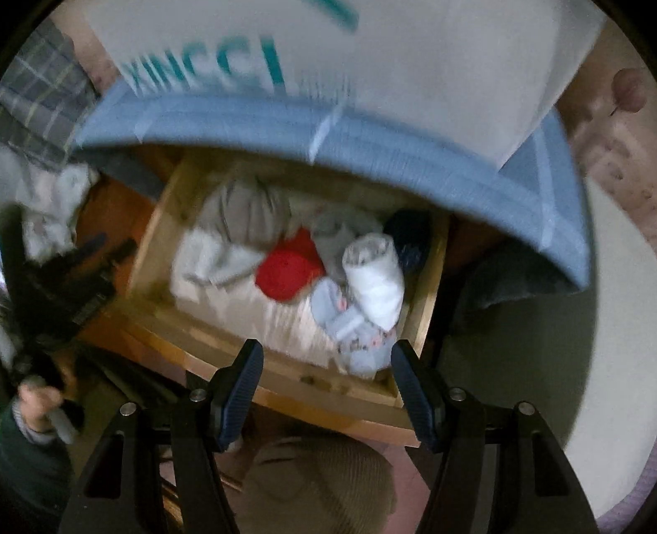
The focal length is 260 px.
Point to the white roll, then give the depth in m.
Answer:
(376, 278), 0.263 m

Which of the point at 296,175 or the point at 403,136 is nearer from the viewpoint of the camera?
the point at 403,136

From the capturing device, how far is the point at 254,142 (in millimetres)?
105

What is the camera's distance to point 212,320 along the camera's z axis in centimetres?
33.8

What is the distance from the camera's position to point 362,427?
20.6 centimetres

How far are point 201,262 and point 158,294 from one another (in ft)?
0.342

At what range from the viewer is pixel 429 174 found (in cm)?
9.8

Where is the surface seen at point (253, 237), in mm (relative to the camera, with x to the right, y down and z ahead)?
(-105, -41, 344)

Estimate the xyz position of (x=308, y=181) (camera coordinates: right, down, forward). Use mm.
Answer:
(-30, -132, 376)

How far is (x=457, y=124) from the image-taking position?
3.50 inches

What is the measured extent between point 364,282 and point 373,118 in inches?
7.20

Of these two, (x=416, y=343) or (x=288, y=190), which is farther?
(x=288, y=190)

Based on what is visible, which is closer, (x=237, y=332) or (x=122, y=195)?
(x=237, y=332)

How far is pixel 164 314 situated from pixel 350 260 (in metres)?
0.271

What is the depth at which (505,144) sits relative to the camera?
0.085 metres

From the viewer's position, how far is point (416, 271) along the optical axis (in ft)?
1.072

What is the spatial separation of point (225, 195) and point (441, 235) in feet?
0.951

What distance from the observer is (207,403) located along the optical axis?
6.8 centimetres
